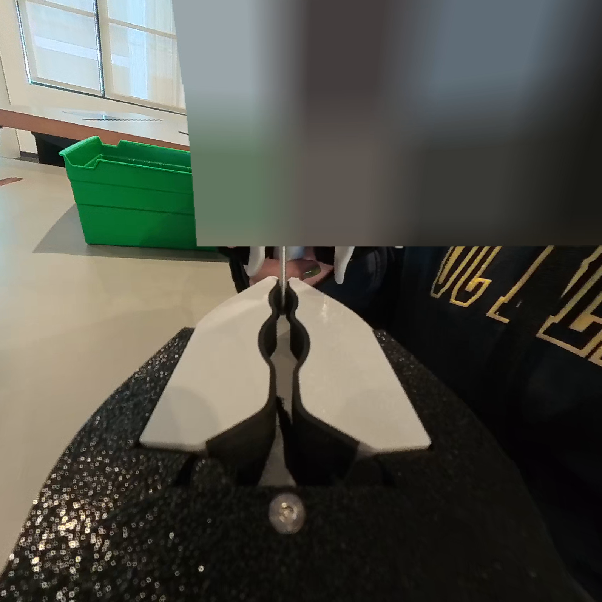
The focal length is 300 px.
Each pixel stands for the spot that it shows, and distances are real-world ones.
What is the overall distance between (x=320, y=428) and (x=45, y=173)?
0.81 meters

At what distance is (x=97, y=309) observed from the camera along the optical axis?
260 mm

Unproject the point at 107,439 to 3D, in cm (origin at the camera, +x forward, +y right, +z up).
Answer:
(6.2, -4.1, -2.9)

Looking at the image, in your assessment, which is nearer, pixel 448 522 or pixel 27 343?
pixel 448 522

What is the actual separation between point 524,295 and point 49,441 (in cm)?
27.4

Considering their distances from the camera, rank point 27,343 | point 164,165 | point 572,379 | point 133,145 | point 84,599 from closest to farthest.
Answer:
point 84,599 < point 572,379 < point 27,343 < point 133,145 < point 164,165

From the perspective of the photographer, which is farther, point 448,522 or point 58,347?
point 58,347

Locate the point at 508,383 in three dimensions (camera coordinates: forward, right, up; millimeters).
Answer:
(181, 117, -47)

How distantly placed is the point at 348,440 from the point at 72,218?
521 millimetres

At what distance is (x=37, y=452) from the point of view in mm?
150

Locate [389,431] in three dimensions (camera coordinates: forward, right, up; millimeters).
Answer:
(68, 19, -29)

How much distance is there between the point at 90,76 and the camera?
317.6 cm

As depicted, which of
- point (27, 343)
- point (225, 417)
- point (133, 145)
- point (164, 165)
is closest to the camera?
point (225, 417)

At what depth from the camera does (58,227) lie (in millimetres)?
390

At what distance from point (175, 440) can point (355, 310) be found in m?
0.27

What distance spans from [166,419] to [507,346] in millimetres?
187

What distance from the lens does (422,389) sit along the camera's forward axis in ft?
0.26

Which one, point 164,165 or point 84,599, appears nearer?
point 84,599

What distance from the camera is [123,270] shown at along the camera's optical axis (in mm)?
331

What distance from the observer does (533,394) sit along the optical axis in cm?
16.9

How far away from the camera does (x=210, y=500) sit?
0.05 meters

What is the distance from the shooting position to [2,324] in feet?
0.72

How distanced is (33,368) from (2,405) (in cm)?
3.1
